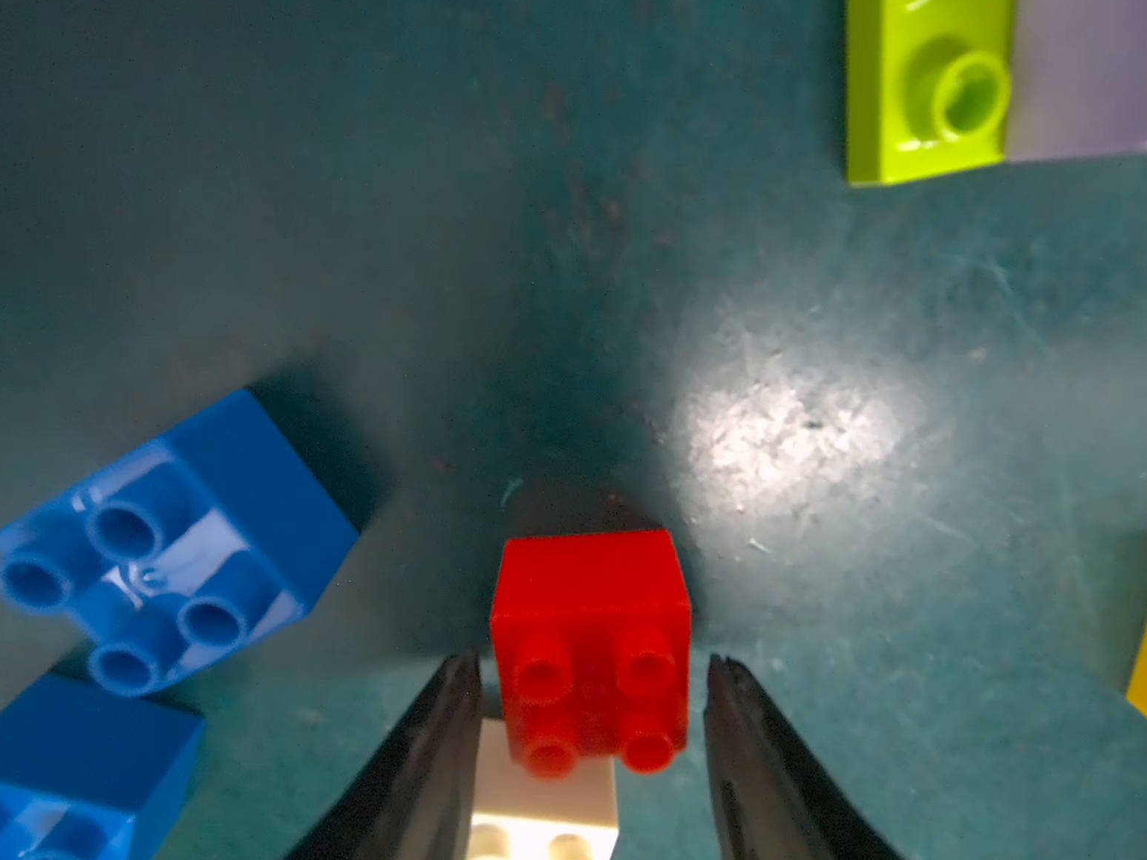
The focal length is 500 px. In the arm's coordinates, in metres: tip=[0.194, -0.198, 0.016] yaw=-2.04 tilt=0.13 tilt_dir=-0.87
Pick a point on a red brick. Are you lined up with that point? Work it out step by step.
Red brick: pixel (591, 653)
Going straight down, the gripper lands at: (596, 690)
Offset right in the image: about -0.001 m
Offset up in the image: about 0.021 m
Image right, in the arm's axes = (cos(yaw), sin(yaw)) = (cos(-2.04), sin(-2.04)) = (-0.452, -0.892)
Image up, in the arm's axes = (-sin(yaw), cos(yaw)) = (0.892, -0.452)
Move = offset right * image right + offset up * image up = -0.001 * (-0.452, -0.892) + 0.021 * (0.892, -0.452) = (0.019, -0.009) m
Goal = tip + move = (0.194, -0.198) + (0.019, -0.009) = (0.213, -0.207) m
Distance to move = sqrt(0.019^2 + (-0.009)^2) = 0.021 m
Lined up (within 0.02 m)? 0.021 >= 0.02, so no
